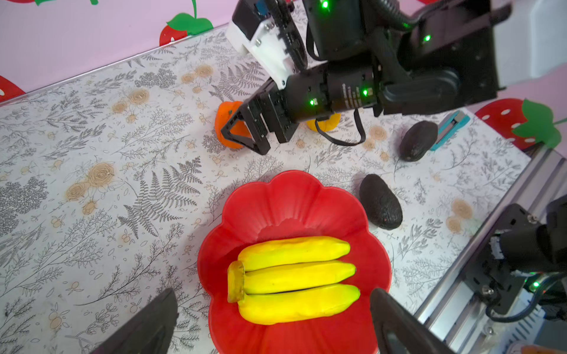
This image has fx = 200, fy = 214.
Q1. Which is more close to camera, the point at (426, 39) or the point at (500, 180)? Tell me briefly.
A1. the point at (426, 39)

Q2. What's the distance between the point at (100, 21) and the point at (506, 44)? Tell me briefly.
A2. I get 0.597 m.

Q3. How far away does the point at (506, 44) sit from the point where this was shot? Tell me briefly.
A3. Approximately 0.134 m.

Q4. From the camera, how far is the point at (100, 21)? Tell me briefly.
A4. Roughly 0.387 m.

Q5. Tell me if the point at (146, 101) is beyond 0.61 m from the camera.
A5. nope

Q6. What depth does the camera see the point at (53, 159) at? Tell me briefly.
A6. Its depth is about 0.344 m.

